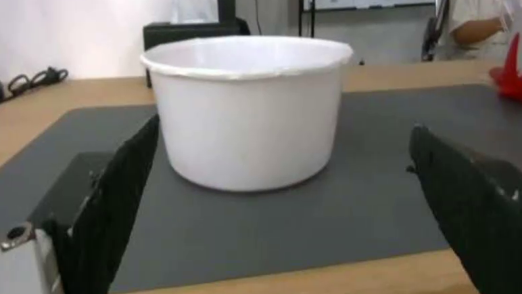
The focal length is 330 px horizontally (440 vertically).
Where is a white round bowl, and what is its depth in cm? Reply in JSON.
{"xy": [248, 106], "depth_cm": 29.0}
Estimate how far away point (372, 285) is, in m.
0.223
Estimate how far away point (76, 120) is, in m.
0.514
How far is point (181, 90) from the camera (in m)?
0.296
